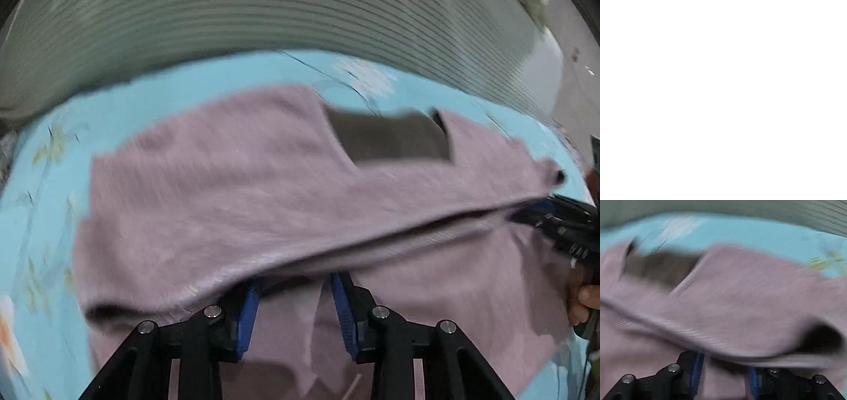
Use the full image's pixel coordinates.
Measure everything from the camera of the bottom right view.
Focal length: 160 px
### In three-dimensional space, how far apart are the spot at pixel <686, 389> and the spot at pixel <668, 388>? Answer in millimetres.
Looks like 9 mm.

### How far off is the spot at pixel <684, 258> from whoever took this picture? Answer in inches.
The depth is 6.9 in.

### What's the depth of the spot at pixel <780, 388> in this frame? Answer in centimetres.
Looks like 6.3 cm.

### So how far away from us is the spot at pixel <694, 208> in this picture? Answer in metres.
Maybe 0.213 m.

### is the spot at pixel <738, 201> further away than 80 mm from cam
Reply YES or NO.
YES

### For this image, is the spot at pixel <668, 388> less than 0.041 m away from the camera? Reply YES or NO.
NO

